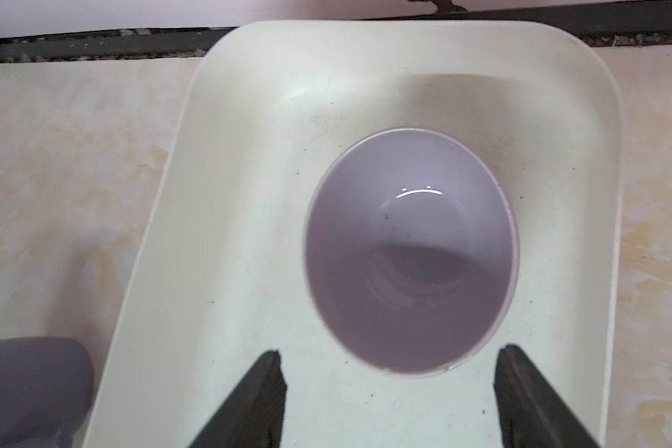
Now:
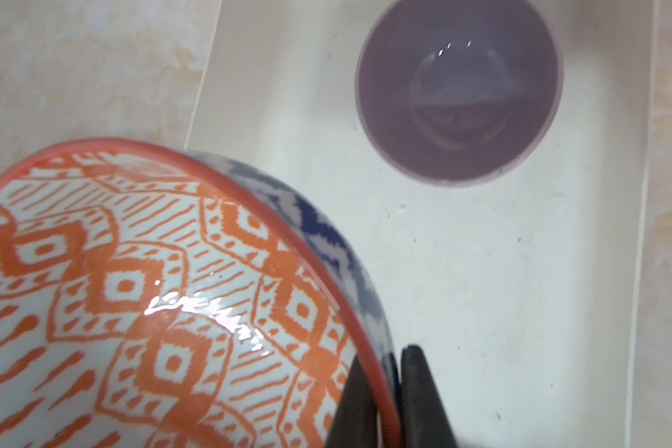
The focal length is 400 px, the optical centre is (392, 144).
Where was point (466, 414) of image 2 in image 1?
out of view
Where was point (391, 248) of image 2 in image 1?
[346, 399]
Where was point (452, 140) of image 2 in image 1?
[411, 292]
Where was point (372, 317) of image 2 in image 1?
moved
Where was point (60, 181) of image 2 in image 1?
moved
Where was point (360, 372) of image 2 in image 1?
on the gripper
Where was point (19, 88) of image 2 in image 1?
[8, 172]
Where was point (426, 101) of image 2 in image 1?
[386, 243]
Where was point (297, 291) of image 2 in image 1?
out of view
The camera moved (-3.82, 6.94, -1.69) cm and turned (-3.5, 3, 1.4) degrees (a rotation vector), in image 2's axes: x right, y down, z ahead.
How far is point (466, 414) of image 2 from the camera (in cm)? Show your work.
Same point in image 1: out of view, so can't triangulate
Estimated depth: about 24.4 cm
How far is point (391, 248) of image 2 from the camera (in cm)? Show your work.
Same point in image 1: (346, 399)
Lens distortion: small, but non-square pixels can throw off triangulation
Estimated depth: about 27.7 cm
